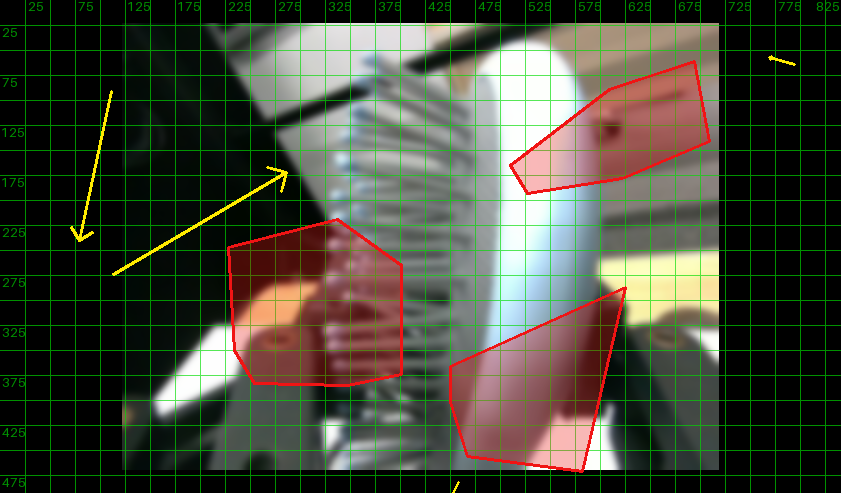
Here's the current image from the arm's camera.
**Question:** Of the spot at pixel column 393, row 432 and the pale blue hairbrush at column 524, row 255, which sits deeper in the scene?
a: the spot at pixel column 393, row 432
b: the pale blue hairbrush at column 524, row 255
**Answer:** a

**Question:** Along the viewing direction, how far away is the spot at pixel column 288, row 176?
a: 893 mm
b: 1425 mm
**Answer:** b

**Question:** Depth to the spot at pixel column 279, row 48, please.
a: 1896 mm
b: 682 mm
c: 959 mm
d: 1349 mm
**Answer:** d

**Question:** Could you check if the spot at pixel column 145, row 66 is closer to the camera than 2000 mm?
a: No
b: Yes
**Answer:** b

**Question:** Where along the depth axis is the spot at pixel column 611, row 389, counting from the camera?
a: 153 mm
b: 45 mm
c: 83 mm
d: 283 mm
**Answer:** c

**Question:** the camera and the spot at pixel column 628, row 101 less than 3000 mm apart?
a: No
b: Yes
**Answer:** b

